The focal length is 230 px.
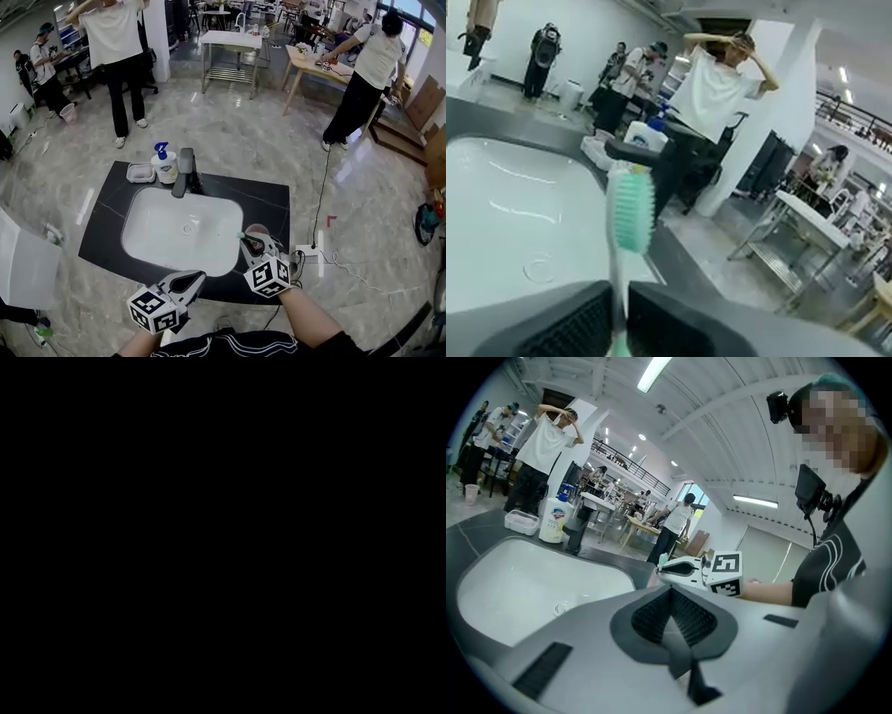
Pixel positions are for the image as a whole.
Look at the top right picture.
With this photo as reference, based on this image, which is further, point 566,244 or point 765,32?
point 765,32

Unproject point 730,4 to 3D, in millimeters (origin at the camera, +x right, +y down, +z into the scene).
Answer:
(984, -2438, 2789)

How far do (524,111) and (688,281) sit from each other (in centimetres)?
337.0

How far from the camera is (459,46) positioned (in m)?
2.44

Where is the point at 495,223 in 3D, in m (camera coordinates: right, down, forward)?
(-0.205, 0.057, 0.221)

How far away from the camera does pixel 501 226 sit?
223 millimetres

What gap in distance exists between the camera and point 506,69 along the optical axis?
317.8 centimetres

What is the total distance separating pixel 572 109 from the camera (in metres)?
4.04

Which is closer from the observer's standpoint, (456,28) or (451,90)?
(451,90)

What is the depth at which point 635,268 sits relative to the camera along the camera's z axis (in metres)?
0.30

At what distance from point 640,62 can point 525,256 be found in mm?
2975

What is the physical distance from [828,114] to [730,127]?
5073 millimetres

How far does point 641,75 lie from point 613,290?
3.16m

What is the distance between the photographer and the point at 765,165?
3068mm

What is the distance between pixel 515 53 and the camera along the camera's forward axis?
10.220 ft

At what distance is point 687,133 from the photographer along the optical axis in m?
0.34

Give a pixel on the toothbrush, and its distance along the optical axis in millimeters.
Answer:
(619, 303), 97 millimeters

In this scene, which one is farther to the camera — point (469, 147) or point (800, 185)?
point (800, 185)
